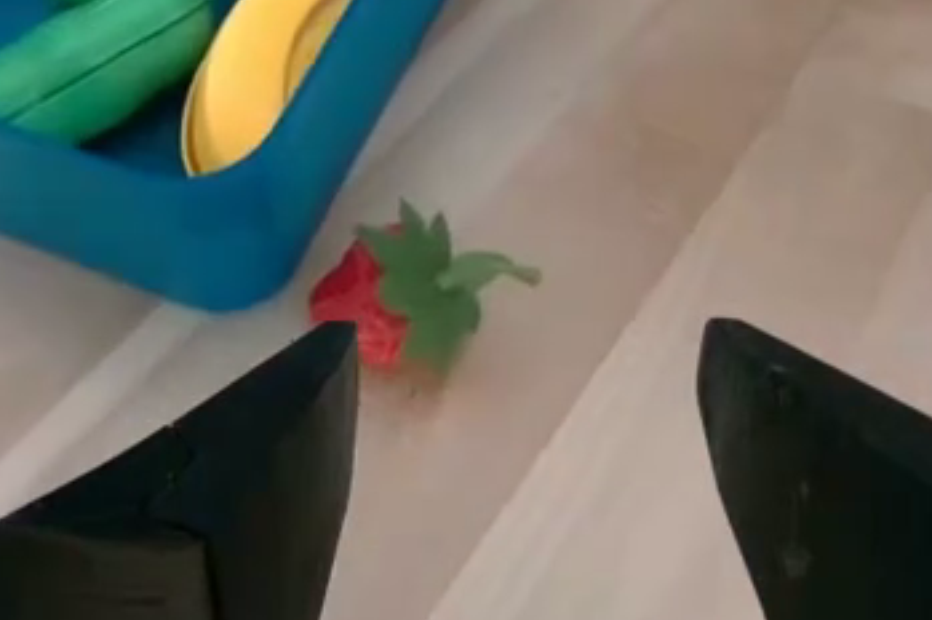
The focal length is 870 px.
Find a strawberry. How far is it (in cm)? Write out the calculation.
Pixel: (401, 287)
Edge pixels: (359, 240), (469, 333)
Span in the image = sqrt((469 - 359)^2 + (333 - 240)^2) = 144 px
Real span ≈ 3.2 cm
Depth = focal length * real span / span in the image = 870 * 3.2 / 144 = 19.3 cm
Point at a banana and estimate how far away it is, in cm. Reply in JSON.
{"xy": [289, 12], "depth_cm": 21.9}
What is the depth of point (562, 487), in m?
0.189
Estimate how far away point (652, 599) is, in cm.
17.7
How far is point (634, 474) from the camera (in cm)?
19.1
